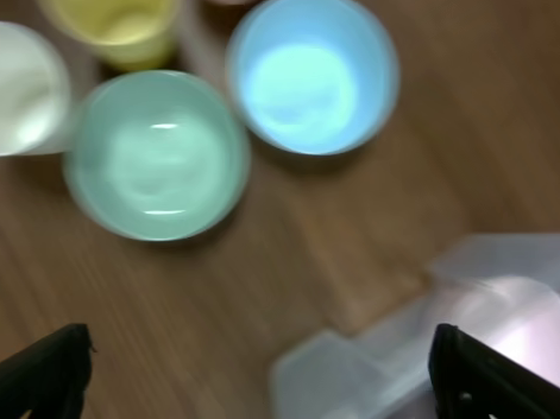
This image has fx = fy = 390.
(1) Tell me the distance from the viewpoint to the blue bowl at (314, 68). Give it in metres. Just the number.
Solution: 0.328
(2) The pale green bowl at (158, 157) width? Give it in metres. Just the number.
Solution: 0.131
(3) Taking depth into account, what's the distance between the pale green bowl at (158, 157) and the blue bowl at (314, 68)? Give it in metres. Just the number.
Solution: 0.151
